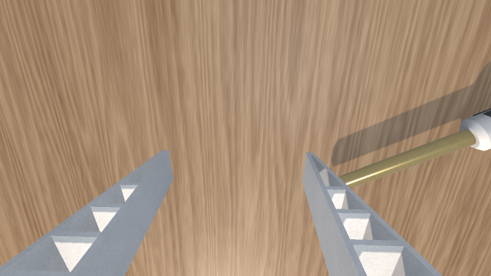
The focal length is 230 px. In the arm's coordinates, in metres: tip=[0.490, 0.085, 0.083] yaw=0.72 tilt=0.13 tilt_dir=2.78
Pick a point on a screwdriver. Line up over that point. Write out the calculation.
Screwdriver: at (466, 136)
Where the gripper would land: (247, 131)
Error right in the picture: about 0.127 m
Error up in the picture: about 0.005 m (as if seen from straight overhead; perspective puts the point's pixel below the landing spot)
Picture right, in the arm's axes = (cos(yaw), sin(yaw)) = (cos(0.72), sin(0.72)) = (0.752, 0.659)
Picture up, in the arm's axes = (-sin(yaw), cos(yaw)) = (-0.659, 0.752)
Move = error right * picture right + error up * picture up = 0.127 * (0.752, 0.659) + 0.005 * (-0.659, 0.752) = (0.092, 0.087) m
Target = tip + move = (0.490, 0.085) + (0.092, 0.087) = (0.582, 0.172) m
Length of the move = sqrt(0.092^2 + 0.087^2) = 0.127 m
Lined up already (within 0.02 m)? 0.127 >= 0.02, so no
